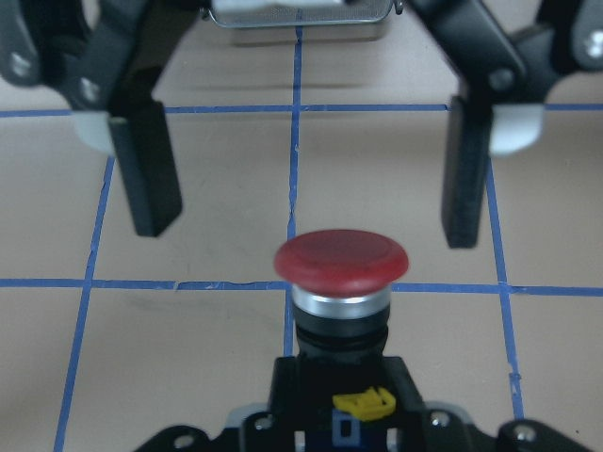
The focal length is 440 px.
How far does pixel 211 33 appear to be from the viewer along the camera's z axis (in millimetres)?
561

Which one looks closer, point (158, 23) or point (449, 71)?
point (158, 23)

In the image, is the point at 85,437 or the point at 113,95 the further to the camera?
the point at 85,437

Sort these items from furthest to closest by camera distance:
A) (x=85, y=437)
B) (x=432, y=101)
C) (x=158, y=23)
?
(x=432, y=101) → (x=85, y=437) → (x=158, y=23)

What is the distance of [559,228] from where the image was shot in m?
0.492

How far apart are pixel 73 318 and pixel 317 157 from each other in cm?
32.4

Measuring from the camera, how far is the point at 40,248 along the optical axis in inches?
19.55

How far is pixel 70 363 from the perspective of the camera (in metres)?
0.466

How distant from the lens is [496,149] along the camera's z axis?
0.392ft

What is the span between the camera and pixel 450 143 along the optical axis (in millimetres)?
130

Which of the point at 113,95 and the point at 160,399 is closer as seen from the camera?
the point at 113,95

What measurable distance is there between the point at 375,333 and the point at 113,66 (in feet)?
0.352

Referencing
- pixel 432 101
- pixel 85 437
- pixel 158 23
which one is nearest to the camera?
pixel 158 23

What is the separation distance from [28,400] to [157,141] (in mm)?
461

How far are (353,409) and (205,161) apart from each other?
1.420 ft

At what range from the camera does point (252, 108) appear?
0.535 m

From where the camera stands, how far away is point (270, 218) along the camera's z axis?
50.0 centimetres

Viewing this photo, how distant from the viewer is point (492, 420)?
44.5cm

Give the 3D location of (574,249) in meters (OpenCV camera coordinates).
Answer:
(0.294, 0.025, 0.486)

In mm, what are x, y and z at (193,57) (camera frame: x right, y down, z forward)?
(-144, -212, 553)

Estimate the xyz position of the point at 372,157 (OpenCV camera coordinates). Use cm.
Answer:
(7.5, -8.0, 51.6)

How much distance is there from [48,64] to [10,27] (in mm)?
11

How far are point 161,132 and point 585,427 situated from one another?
506 mm
